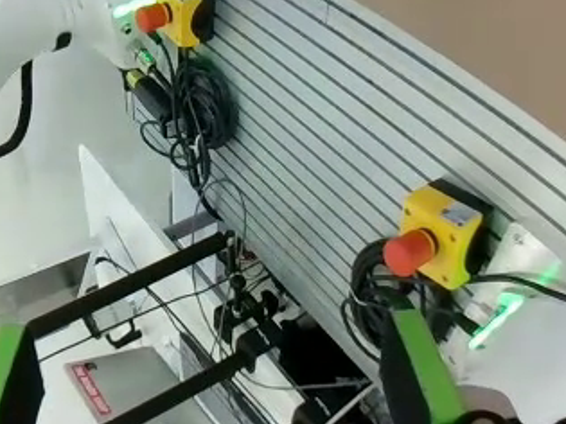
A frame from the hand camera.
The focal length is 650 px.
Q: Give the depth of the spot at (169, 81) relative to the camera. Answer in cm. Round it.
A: 99 cm or so.
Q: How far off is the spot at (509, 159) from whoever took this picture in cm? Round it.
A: Its depth is about 58 cm.
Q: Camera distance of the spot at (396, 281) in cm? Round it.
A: Looks like 75 cm.
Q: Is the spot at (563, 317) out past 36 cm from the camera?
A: Yes
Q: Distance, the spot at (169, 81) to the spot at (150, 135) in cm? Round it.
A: It's about 19 cm.
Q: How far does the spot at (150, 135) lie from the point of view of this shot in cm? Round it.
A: Approximately 116 cm.
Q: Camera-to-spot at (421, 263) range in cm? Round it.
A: The camera is 61 cm from the spot at (421, 263).
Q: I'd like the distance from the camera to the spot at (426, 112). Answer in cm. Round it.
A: I'd estimate 64 cm.
